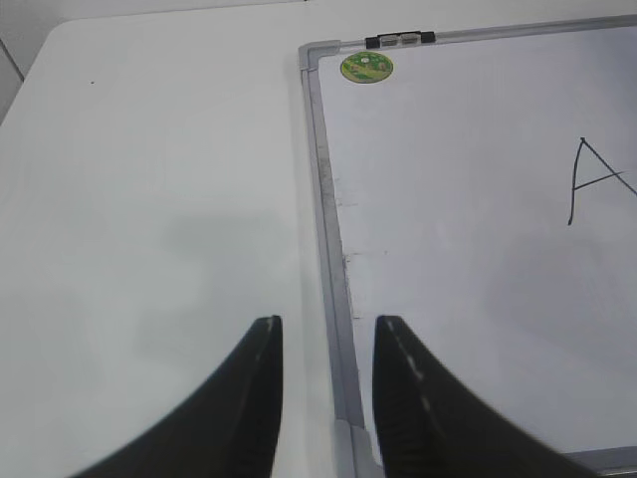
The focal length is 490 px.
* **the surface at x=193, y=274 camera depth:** 0.33 metres
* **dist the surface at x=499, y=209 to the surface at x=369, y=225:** 0.10 metres
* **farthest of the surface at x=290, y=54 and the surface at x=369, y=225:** the surface at x=290, y=54
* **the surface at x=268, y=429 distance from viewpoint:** 0.09 metres
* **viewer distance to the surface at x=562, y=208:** 0.37 metres
